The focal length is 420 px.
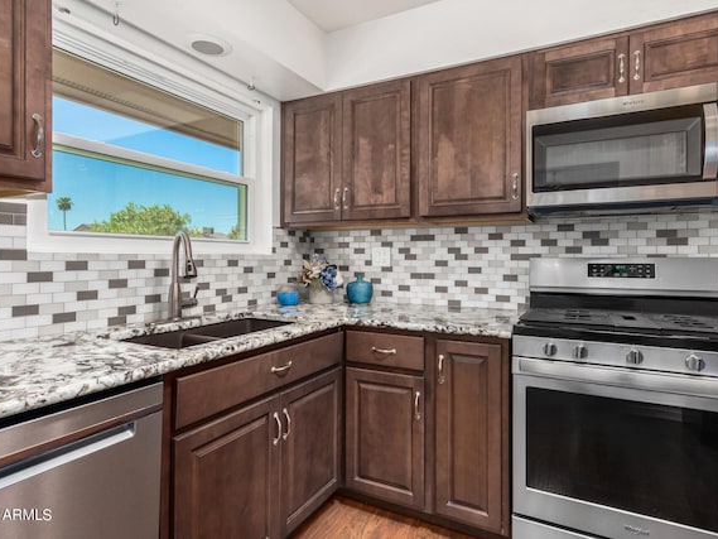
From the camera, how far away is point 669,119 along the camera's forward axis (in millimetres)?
1649

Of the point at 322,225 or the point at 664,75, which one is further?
the point at 322,225

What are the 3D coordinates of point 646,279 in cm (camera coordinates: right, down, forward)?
(134, 5, 195)

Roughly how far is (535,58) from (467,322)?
4.14 feet

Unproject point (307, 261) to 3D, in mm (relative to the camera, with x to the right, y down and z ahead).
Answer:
(-323, -47, 2661)

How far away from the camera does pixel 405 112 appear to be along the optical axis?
88.6 inches

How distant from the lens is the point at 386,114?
7.55 ft

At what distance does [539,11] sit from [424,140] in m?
0.76

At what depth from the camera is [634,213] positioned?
1980mm

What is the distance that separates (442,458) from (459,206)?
3.88ft

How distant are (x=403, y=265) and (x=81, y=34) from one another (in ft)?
6.19

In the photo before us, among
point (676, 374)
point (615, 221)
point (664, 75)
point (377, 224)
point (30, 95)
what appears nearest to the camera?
point (30, 95)

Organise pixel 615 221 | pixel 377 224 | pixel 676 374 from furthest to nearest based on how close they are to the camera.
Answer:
pixel 377 224
pixel 615 221
pixel 676 374

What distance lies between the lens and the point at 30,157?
45.6 inches

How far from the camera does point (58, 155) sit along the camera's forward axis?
166cm

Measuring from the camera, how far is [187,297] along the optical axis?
6.62 ft

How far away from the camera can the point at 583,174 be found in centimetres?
179

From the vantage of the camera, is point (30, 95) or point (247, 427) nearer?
point (30, 95)

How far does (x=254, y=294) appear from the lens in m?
2.46

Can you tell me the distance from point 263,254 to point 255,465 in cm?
132

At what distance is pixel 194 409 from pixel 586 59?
2.10 meters

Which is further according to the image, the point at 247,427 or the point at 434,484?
the point at 434,484

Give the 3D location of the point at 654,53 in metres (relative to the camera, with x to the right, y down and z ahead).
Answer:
(1.23, -0.90, 1.74)
